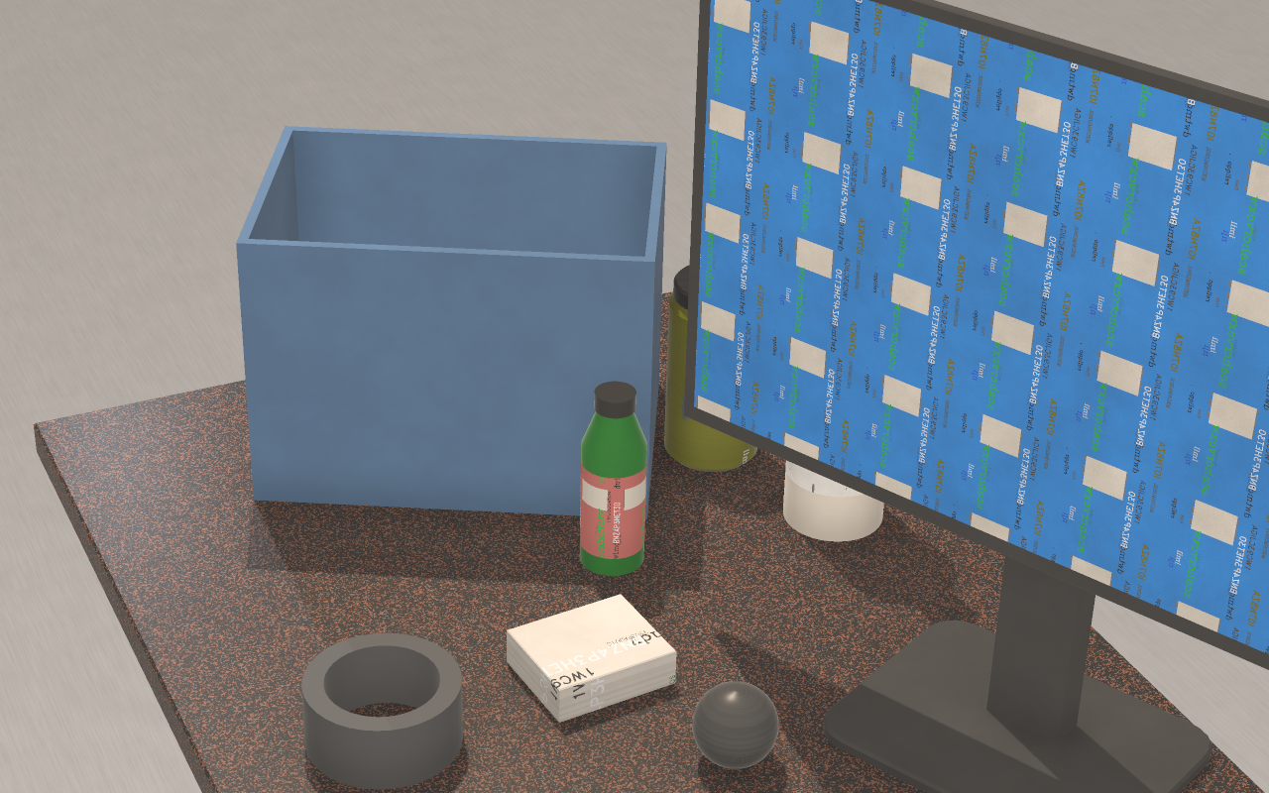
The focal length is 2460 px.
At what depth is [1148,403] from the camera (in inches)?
57.56

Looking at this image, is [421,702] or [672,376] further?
[672,376]

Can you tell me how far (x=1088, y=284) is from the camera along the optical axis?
1.456 meters

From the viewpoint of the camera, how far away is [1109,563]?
5.015 ft

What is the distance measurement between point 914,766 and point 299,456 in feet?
1.760

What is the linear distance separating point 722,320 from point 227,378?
1.960 meters

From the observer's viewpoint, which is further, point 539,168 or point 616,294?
point 539,168

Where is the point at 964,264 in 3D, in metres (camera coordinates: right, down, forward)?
(0.202, -0.081, 1.509)

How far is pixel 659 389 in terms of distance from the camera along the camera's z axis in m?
2.031

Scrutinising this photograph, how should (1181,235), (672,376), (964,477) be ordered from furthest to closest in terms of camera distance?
(672,376) > (964,477) > (1181,235)

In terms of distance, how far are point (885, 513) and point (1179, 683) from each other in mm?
1194

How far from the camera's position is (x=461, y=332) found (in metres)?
1.790

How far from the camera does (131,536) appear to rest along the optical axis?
6.003ft

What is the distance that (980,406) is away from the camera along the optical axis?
1546 millimetres

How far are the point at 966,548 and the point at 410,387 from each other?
1.413 ft

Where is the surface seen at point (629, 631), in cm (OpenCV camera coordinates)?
(-0.4, 16.2, 169.4)

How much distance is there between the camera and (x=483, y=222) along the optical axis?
195.9 centimetres
